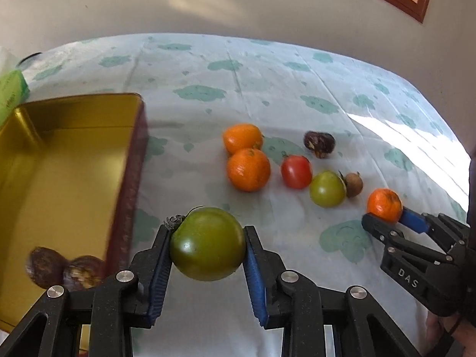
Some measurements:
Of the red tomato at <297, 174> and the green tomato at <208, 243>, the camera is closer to the green tomato.
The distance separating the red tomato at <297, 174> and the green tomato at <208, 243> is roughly 14.4 cm.
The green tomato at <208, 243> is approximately 3.2 cm in width.
